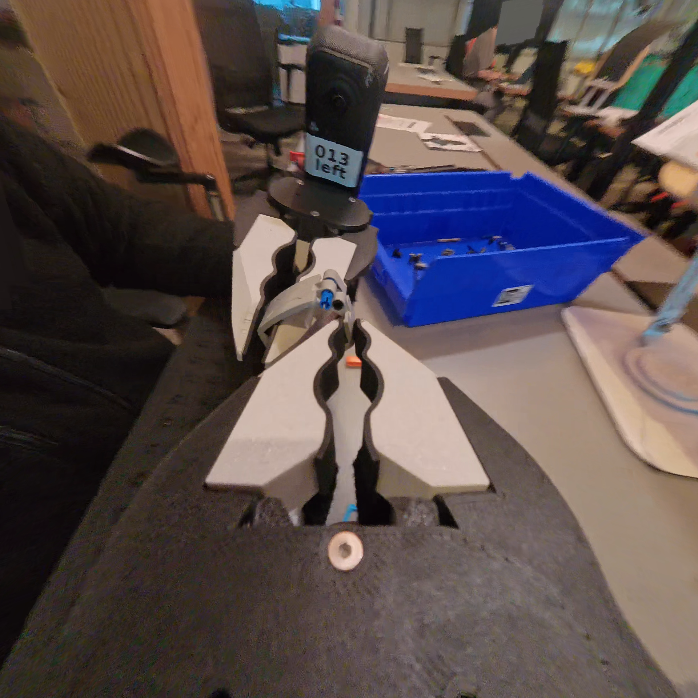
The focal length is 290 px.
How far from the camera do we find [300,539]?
0.167 ft

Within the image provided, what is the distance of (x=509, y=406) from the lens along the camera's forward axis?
0.957ft

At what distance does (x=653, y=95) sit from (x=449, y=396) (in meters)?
1.113

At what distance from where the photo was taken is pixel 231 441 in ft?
0.239

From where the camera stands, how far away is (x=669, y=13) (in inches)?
169.41

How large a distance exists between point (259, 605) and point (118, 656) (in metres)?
0.018

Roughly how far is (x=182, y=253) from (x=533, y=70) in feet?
9.533

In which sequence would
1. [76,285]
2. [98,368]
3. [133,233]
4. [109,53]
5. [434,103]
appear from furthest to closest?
[434,103] > [109,53] > [133,233] > [76,285] > [98,368]

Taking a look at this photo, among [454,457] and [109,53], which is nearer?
[454,457]

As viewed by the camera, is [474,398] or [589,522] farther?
[474,398]

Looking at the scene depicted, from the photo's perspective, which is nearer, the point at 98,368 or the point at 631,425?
the point at 98,368

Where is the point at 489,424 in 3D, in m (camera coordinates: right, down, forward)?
(0.038, 0.020, 0.078)

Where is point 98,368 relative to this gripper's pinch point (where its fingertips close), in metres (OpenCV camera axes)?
(-0.173, 0.028, 0.049)

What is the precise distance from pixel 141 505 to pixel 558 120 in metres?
3.431

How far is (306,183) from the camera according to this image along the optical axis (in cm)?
21.6

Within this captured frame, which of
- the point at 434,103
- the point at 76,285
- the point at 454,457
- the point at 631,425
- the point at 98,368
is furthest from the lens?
the point at 434,103

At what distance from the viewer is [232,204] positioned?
2.229 ft

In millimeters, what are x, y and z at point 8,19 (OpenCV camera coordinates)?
(-1904, -1841, 1636)

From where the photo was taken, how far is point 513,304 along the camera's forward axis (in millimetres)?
377

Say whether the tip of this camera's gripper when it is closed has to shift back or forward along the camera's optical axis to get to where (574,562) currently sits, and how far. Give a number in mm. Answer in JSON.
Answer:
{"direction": "back", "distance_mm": 101}

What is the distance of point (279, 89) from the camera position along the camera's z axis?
98.28 inches

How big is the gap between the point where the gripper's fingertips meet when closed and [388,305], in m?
0.239

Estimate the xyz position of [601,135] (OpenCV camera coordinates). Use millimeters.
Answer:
(1793, -1517, 2077)

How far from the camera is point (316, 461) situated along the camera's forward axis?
0.069 metres

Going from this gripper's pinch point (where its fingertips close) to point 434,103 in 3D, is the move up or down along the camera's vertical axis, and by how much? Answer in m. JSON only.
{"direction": "up", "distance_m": 1.312}

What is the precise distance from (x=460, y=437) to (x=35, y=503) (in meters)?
0.226

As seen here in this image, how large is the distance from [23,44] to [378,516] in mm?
3154
